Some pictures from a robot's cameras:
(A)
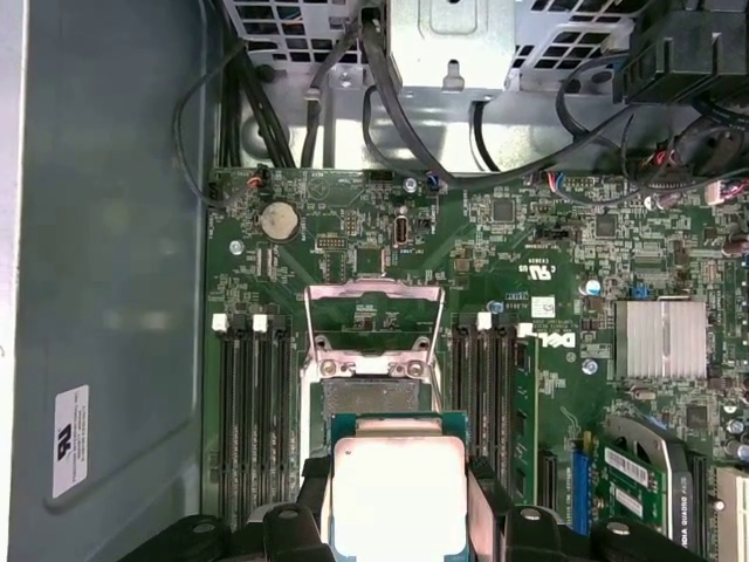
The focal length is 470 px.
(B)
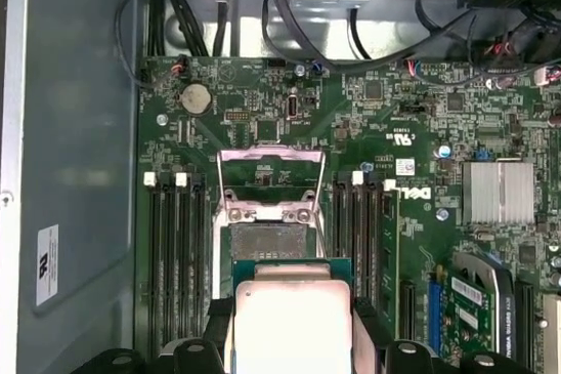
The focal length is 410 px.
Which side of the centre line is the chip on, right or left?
Right.

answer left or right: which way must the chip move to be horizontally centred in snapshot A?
Left.

